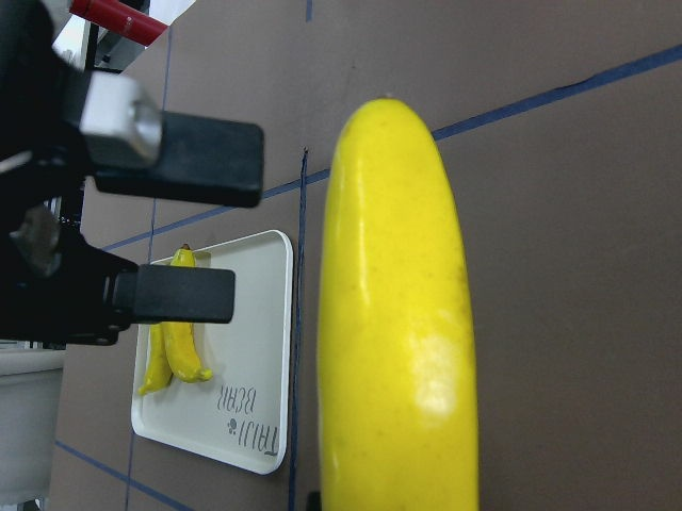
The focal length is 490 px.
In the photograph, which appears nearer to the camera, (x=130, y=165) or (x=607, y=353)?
(x=130, y=165)

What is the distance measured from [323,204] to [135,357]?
1.561ft

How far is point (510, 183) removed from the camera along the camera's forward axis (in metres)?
0.377

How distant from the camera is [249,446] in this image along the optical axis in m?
0.560

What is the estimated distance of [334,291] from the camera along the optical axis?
0.120 m

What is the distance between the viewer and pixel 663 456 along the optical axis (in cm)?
28.3

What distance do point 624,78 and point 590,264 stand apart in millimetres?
127

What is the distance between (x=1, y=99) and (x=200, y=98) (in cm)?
74.1

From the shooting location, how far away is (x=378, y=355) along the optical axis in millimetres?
108

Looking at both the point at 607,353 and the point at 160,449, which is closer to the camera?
the point at 607,353

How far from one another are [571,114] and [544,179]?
4.9 centimetres

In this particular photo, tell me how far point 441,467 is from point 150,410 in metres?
0.737

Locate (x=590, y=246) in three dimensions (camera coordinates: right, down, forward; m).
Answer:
(0.166, -0.005, 0.329)

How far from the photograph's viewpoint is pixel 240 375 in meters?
0.594

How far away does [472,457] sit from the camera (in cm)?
10.9

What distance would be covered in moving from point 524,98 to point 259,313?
14.48 inches

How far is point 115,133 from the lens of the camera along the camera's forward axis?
0.112 metres

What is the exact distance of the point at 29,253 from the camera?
0.143 meters

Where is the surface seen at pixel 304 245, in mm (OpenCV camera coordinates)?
(-42, -9, 547)

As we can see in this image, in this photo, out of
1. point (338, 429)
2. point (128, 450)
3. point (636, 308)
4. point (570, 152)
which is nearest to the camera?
point (338, 429)

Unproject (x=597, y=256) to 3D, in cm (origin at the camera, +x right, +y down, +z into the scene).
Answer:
(16.8, 0.1, 32.5)

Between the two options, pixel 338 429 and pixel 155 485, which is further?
pixel 155 485

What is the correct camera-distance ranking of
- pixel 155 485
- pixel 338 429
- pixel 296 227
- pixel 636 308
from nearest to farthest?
1. pixel 338 429
2. pixel 636 308
3. pixel 296 227
4. pixel 155 485
